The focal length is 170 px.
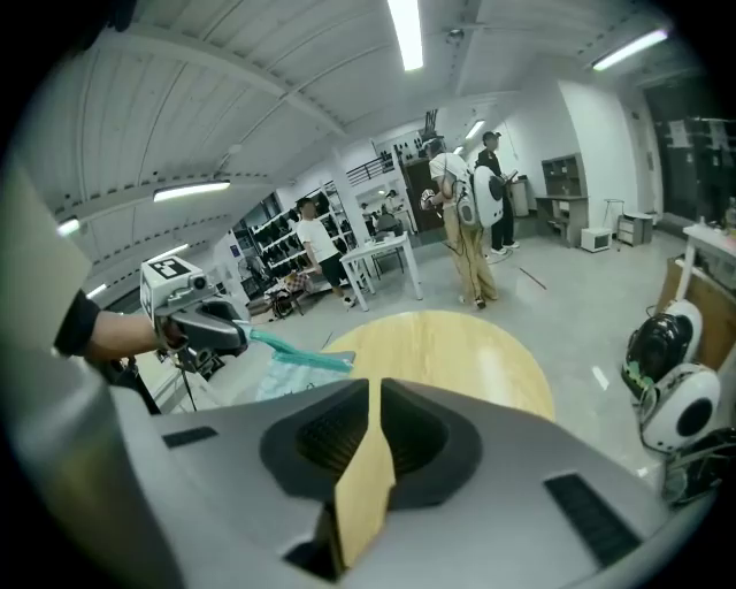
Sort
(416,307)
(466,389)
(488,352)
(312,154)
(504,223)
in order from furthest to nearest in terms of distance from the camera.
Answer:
1. (312,154)
2. (504,223)
3. (416,307)
4. (488,352)
5. (466,389)

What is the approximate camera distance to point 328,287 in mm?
3600

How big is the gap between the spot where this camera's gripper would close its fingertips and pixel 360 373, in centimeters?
33.9

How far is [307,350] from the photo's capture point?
2.052m

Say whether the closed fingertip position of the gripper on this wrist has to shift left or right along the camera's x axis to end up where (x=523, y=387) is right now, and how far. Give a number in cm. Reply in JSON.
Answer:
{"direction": "right", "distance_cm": 26.6}

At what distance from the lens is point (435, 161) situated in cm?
117.1

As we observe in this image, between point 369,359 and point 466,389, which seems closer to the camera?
point 466,389

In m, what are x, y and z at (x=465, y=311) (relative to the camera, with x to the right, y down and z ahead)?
(0.904, 0.182, 1.614)

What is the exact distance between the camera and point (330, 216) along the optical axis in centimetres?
280.1

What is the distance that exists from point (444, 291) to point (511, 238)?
1721 millimetres

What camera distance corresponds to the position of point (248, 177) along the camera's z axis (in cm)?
263.5

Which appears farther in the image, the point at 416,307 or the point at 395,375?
the point at 416,307

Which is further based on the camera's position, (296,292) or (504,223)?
(296,292)

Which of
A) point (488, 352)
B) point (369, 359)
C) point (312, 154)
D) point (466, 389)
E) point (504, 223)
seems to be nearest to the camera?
point (466, 389)

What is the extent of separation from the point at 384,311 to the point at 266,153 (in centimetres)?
340.0

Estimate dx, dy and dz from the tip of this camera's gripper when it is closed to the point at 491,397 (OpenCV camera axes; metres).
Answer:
(0.211, 0.129, 0.135)

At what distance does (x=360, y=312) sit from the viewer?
2.415 meters

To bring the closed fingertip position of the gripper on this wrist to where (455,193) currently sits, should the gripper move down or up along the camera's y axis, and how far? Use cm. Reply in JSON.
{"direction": "up", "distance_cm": 84.9}

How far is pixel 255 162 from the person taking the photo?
7.794ft

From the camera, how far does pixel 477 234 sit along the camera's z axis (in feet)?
4.456

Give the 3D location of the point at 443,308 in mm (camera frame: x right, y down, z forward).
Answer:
(738, 171, 1788)

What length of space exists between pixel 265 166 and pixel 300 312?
3.028 metres

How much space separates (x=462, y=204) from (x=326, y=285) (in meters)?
3.037

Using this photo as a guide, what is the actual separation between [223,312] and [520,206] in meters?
4.601

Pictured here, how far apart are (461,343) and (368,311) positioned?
2.015 m

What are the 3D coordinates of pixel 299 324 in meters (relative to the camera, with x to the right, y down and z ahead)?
(-1.283, 0.549, 2.806)

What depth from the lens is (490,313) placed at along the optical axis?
4.718 ft
